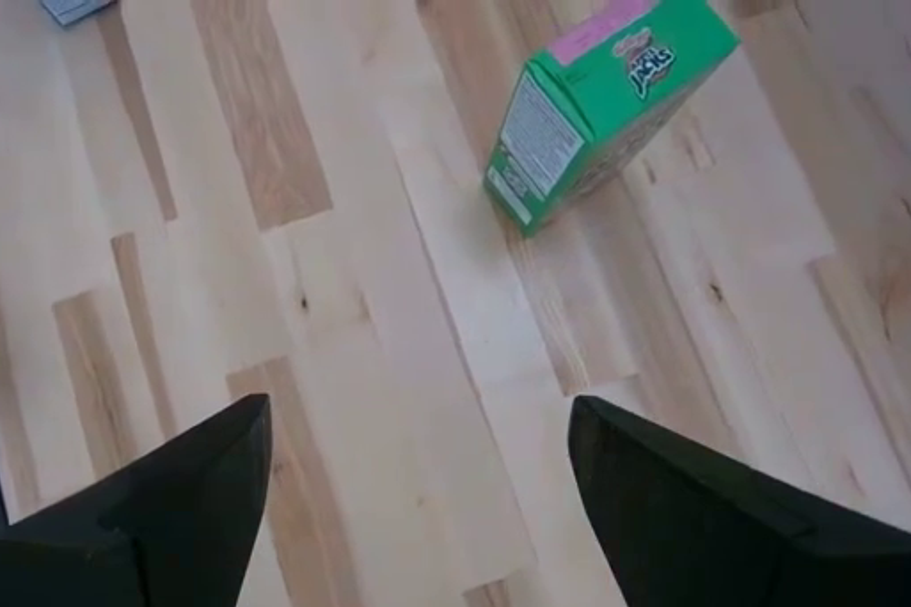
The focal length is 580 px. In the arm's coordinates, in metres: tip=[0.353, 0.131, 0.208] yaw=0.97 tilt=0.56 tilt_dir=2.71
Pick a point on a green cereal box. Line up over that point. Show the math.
Green cereal box: pixel (606, 82)
Going straight down, the gripper lands at: (432, 429)
Offset right in the image ≈ 0.068 m
Offset up in the image ≈ 0.127 m
Image right, in the arm's axes = (cos(yaw), sin(yaw)) = (cos(0.97), sin(0.97)) = (0.565, 0.825)
Image up, in the arm's axes = (-sin(yaw), cos(yaw)) = (-0.825, 0.565)
Move = offset right * image right + offset up * image up = 0.068 * (0.565, 0.825) + 0.127 * (-0.825, 0.565) = (-0.066, 0.128) m
Target = tip + move = (0.353, 0.131) + (-0.066, 0.128) = (0.287, 0.259) m
Distance to move = sqrt((-0.066)^2 + 0.128^2) = 0.144 m
Lined up already (within 0.02 m)? 0.144 >= 0.02, so no
